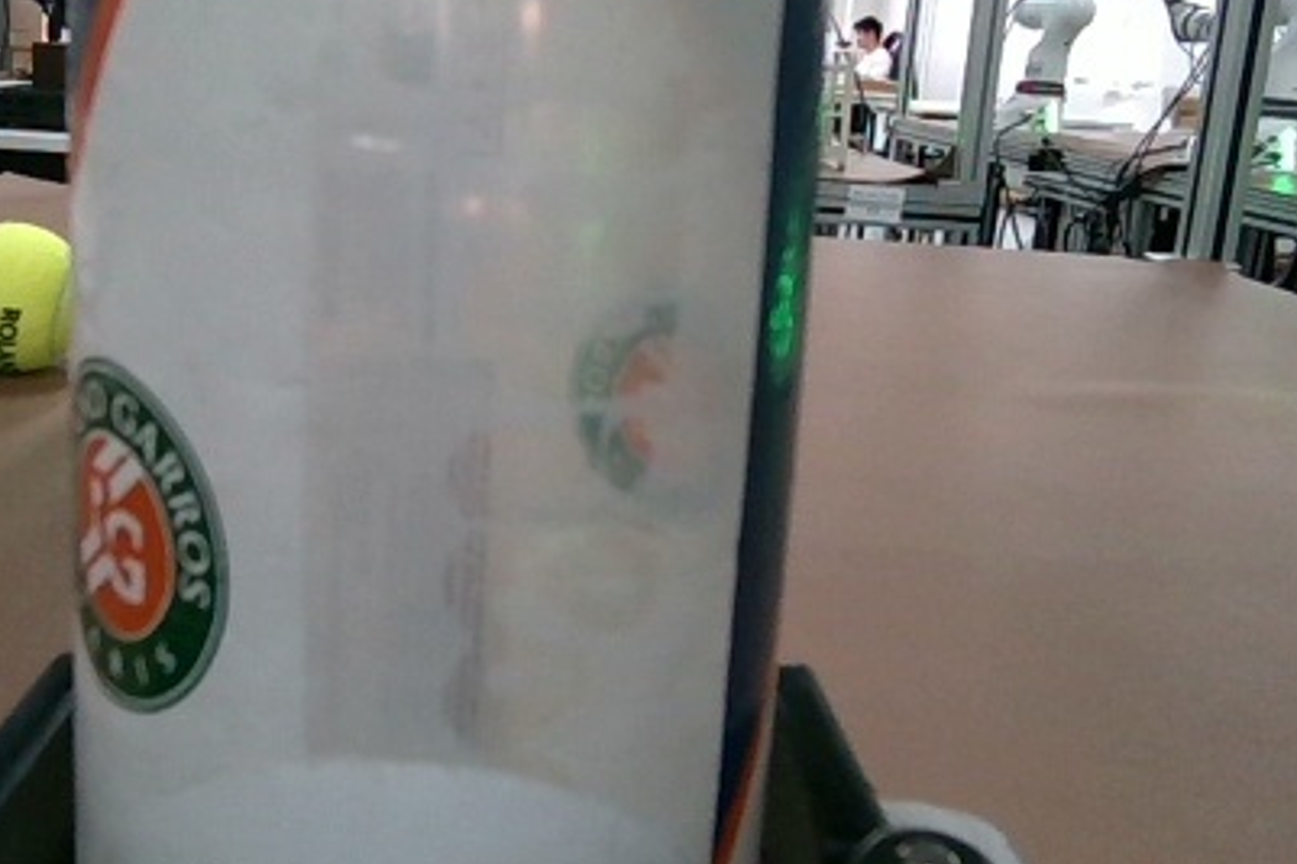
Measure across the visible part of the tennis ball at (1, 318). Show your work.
True size ≈ 6.7 cm
Edge pixels: (1, 224), (1, 373)
Apparent size = 373 - 224 = 149 px
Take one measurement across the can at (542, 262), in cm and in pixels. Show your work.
True size ≈ 6.3 cm
Edge pixels: (79, 262), (806, 262)
Apparent size = 806 - 79 = 727 px
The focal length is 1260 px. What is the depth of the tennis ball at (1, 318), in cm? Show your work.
Distance = focal length × true size / apparent size = 1260 × 6.7 / 149 = 56.7 cm
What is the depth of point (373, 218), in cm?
9.5
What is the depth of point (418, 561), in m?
0.10
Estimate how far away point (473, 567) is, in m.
0.10
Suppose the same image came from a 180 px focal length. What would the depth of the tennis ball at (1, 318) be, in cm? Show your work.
Distance = focal length × true size / apparent size = 180 × 6.7 / 149 = 8.1 cm
